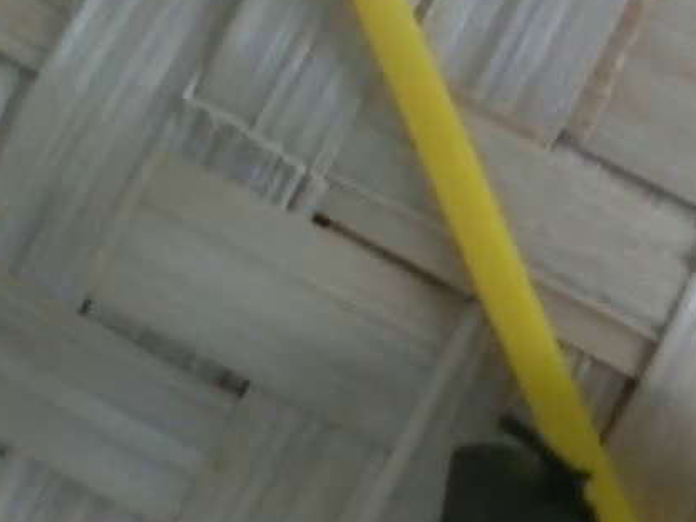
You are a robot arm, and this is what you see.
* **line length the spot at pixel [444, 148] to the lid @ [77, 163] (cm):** 3.1
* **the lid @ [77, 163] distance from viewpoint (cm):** 12.8
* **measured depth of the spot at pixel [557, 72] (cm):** 13.3
